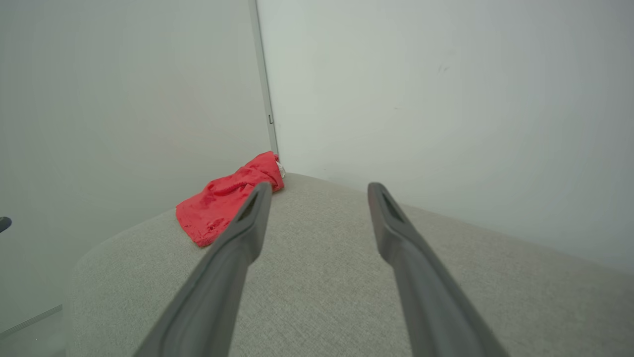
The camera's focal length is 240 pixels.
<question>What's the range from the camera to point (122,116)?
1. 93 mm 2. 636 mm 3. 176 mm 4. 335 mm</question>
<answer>2</answer>
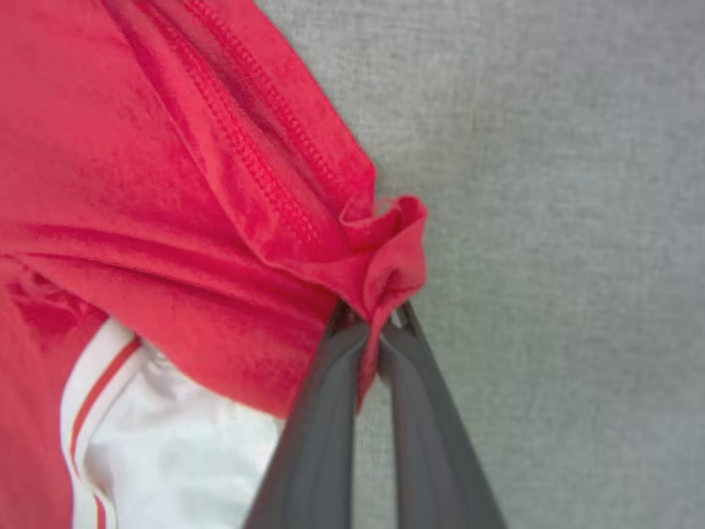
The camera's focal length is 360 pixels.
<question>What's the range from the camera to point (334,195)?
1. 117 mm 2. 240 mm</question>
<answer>1</answer>
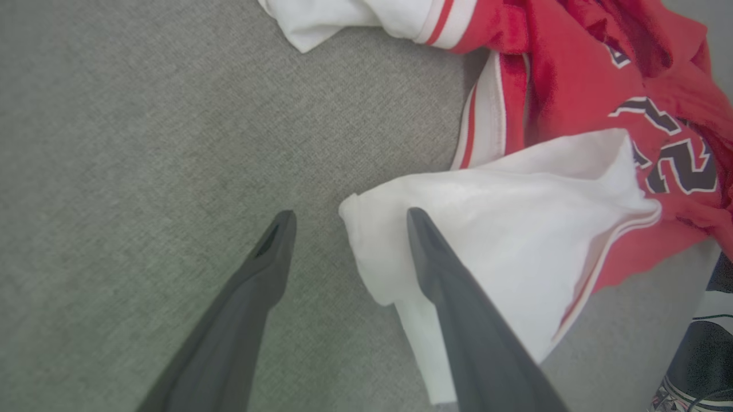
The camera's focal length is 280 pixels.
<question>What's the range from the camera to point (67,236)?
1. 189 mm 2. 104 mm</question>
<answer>2</answer>
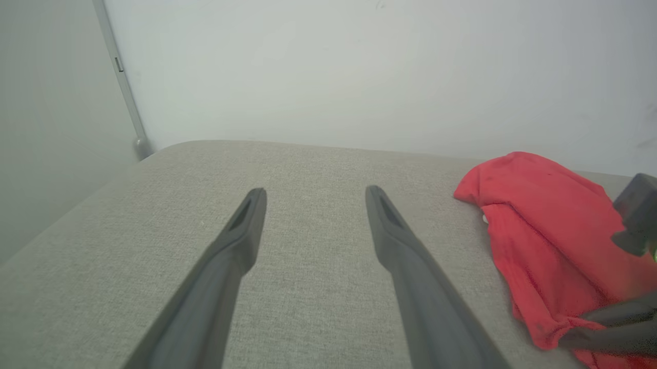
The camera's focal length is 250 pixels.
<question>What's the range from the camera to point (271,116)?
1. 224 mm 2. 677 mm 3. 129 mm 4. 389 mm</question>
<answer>2</answer>
